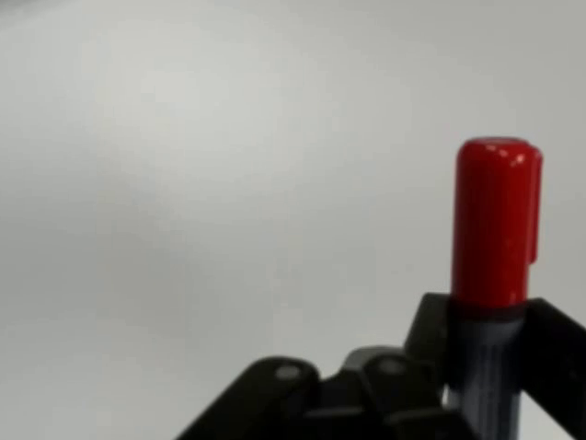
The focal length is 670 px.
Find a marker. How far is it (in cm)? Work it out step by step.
Location: (498, 161)
Edge pixels: (451, 306), (523, 311)
Apparent size = sqrt((523 - 451)^2 + (311 - 306)^2) = 72 px
True size ≈ 1.7 cm
Distance = focal length * true size / apparent size = 670 * 1.7 / 72 = 15.8 cm
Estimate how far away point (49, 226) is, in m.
0.324
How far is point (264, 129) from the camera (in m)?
0.352
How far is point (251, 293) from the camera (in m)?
0.315
